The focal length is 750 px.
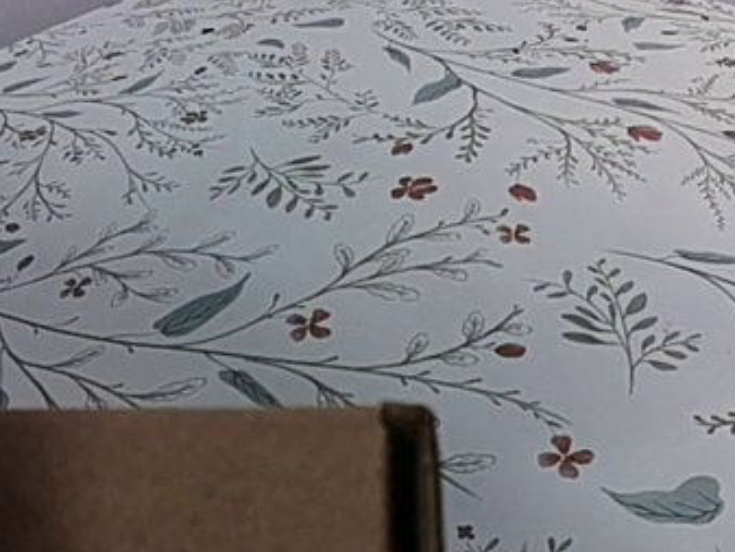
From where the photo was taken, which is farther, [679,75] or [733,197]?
[679,75]

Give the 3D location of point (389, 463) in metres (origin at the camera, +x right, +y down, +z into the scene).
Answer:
(0.002, 0.016, 0.062)

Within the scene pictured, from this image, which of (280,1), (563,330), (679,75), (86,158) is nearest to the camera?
(563,330)

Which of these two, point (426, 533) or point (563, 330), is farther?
point (563, 330)

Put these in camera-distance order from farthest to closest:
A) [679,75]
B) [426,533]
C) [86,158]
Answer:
1. [679,75]
2. [86,158]
3. [426,533]

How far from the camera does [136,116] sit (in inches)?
13.77

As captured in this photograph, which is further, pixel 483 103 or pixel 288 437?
pixel 483 103

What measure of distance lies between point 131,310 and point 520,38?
0.27 m

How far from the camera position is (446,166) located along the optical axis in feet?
0.92

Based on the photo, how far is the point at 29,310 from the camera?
23.3 cm

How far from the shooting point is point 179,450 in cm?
6.2

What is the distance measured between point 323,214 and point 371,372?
81 mm

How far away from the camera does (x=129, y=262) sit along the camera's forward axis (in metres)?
0.25

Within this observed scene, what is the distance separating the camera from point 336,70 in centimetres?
37.1

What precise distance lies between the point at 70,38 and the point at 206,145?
249 millimetres

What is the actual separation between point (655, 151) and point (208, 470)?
262 mm

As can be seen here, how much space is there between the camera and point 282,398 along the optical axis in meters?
0.19

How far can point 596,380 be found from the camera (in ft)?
0.61

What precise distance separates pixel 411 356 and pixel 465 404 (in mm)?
23

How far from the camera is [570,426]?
0.574 feet

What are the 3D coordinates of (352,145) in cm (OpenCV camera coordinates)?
(-0.6, -5.3, 30.1)

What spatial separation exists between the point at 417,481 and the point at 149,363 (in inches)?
6.34

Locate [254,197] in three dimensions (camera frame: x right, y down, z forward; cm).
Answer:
(-4.2, -2.9, 27.5)
